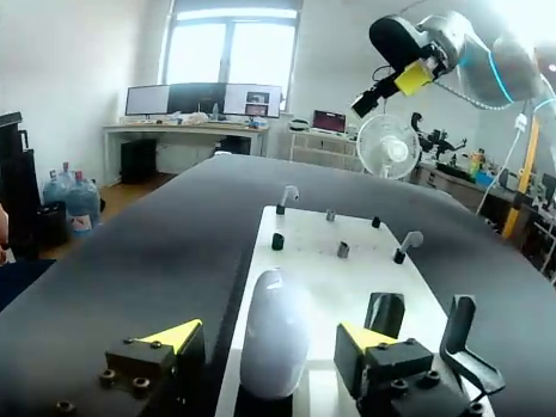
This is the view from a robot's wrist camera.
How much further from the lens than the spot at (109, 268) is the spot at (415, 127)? Roughly 1.62 meters.
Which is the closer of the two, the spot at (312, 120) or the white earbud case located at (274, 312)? The white earbud case located at (274, 312).
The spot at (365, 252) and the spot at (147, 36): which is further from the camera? The spot at (147, 36).
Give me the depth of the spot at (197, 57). Roughly 2.54 meters.
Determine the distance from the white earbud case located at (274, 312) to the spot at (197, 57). Roughly 3.23 meters.
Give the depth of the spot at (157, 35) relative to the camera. Roughly 2.34 meters.
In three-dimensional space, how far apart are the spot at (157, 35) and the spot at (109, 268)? Roughly 3.41 meters.
